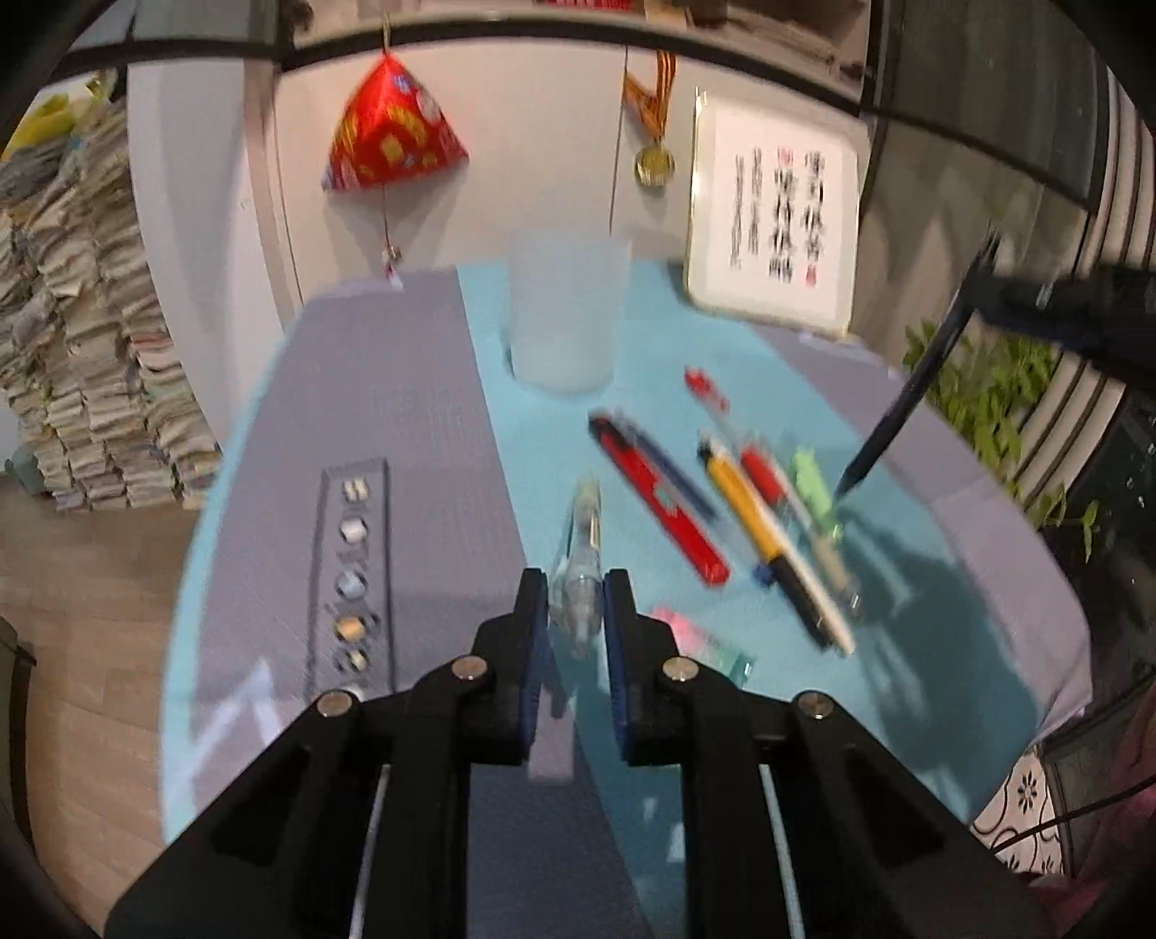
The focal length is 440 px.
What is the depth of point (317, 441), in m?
0.237
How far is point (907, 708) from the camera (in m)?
0.141
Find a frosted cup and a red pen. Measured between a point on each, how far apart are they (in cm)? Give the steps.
Frosted cup: at (568, 278), depth ≈ 22.7 cm
Red pen: at (632, 464), depth ≈ 23.3 cm
Offset in the image plane ≈ 10.8 cm
Depth offset = 23.3 - 22.7 = 0.6 cm
Distance = √(offset in the image plane² + depth offset²) = √(10.8² + 0.6²) = 10.8 cm
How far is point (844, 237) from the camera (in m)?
0.365
